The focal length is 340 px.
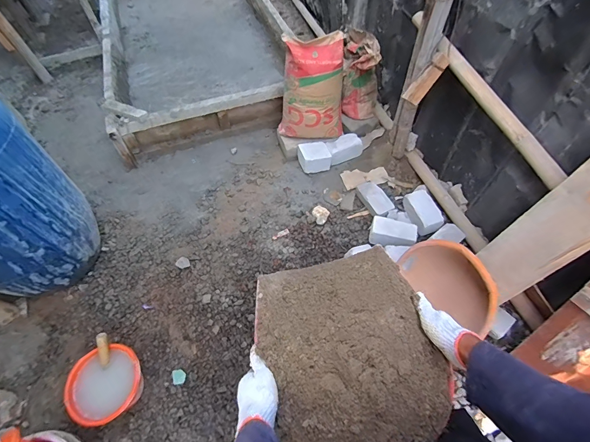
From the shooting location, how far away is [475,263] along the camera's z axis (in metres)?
1.136

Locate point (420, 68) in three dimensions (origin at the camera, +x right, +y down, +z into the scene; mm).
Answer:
(502, -611, 1344)

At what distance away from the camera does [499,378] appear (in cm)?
44.6

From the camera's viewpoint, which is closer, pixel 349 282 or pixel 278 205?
pixel 349 282

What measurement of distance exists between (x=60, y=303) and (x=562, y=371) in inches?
76.45

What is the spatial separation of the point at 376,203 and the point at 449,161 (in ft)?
1.307

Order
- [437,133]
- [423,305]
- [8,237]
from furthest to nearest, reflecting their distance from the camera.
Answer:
[437,133], [8,237], [423,305]

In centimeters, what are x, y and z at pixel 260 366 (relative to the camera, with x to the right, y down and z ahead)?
(-5.7, 23.9, 55.2)

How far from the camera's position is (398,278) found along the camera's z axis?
661 millimetres

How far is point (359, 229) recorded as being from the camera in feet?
5.279

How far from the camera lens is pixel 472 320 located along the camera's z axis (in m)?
1.182

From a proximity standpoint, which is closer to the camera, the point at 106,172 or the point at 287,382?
the point at 287,382

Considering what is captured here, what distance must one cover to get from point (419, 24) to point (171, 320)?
61.65 inches

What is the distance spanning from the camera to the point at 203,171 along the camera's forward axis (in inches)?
73.51

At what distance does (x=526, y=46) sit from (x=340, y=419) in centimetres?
125.1

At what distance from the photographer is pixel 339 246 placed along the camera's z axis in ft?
5.204

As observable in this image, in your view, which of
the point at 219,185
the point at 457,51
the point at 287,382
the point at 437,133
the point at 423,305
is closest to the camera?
the point at 287,382

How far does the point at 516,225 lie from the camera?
3.465 feet

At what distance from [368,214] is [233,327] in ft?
2.666

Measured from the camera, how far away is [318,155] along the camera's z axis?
1.778 m

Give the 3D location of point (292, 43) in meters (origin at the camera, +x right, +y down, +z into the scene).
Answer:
(-0.012, -0.814, 1.540)

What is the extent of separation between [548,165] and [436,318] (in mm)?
820

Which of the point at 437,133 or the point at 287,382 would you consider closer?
the point at 287,382
